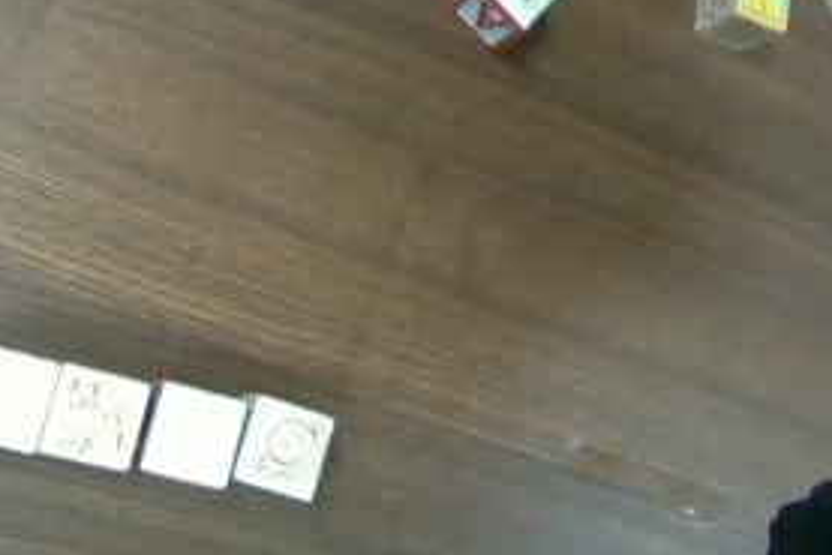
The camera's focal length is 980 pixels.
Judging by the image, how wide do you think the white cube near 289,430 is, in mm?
about 29 millimetres
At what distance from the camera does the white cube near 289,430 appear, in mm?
about 341 millimetres
